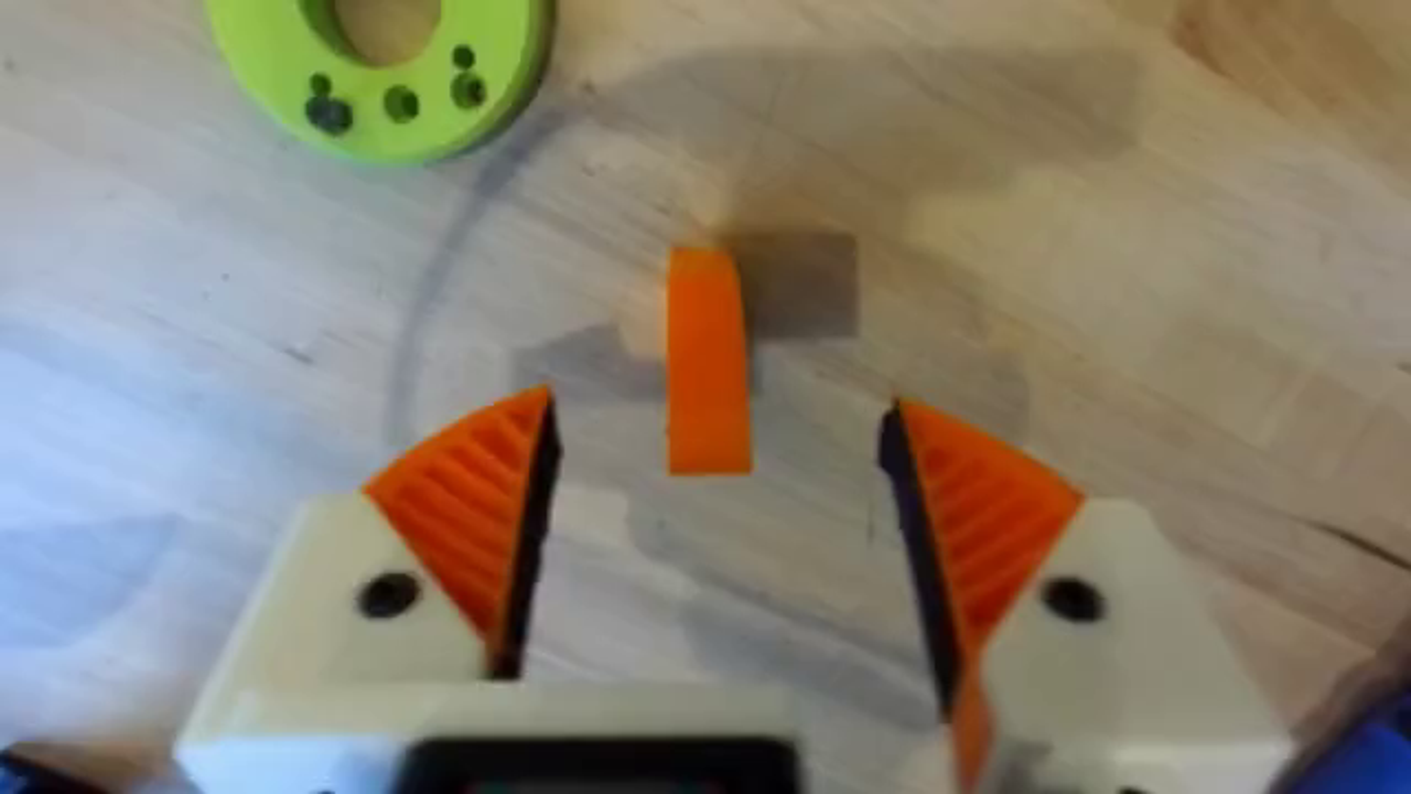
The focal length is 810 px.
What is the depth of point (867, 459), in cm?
28.5
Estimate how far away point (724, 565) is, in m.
0.29
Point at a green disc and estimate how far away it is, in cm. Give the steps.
Position in the image: (380, 78)
Edges: (239, 82), (539, 82)
Size in pixels = 539 - 239 = 300 px
Physical size: about 8.1 cm
Distance from the camera = focal length * physical size / size in pixels = 810 * 8.1 / 300 = 21.9 cm
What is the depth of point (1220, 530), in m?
0.30
